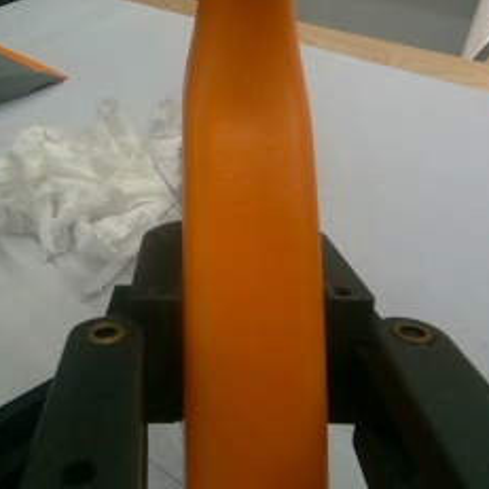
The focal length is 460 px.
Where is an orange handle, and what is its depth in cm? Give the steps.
Position in the image: (255, 314)
Opposite edges: (184, 235), (318, 234)
Size in the image = √((318 − 184)² + (235 − 234)²) = 134 px
Actual size ≈ 2.1 cm
Depth = focal length × actual size ÷ size in the image = 460 × 2.1 ÷ 134 = 7.2 cm
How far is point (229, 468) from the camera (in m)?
0.066
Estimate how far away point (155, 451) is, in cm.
17.7
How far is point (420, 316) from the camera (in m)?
0.211
